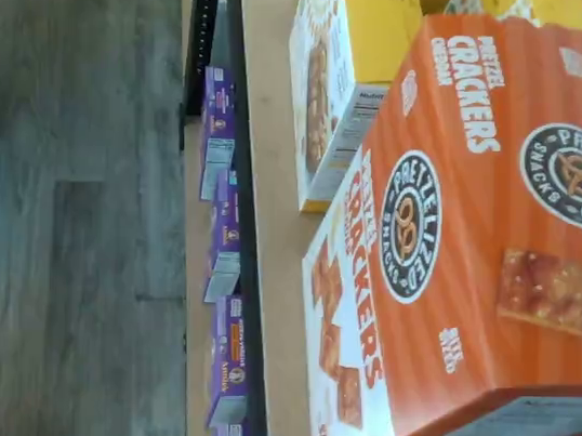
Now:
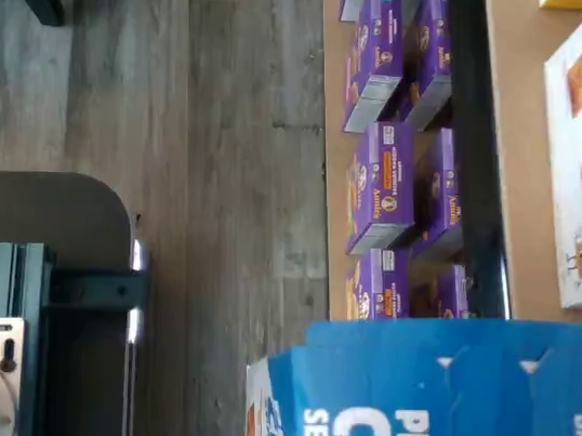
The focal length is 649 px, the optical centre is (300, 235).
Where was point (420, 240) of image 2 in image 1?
hidden
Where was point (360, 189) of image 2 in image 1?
[212, 362]
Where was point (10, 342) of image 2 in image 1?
out of view
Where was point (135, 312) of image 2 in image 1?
out of view
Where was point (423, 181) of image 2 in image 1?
hidden
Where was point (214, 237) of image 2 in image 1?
[68, 418]
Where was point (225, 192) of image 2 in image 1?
[82, 368]
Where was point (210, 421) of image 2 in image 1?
out of view
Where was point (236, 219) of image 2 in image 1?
[93, 396]
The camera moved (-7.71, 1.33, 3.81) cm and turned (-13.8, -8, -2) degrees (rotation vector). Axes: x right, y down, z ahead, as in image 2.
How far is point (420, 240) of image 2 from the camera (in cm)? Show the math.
Same point in image 1: hidden, so can't triangulate
Estimated depth ~ 93.2 cm
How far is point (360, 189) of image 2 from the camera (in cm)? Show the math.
Same point in image 1: (212, 362)
Lens distortion: small
With the camera's turn undone = (212, 362) rotated by (13.8, 8, 2) degrees = (303, 202)
Parallax in x = 303 - 360 = -57 px
Pixels from centre = 303 - 300 = 3 px
Depth = (focal length * move right - pixels from centre * move ahead) / parallax = (649 * (-7.71) - 3 * 3.81) / (-57) = (-5003.79 - 11.43) / (-57) = -5015.22 / (-57) = 88.0 cm
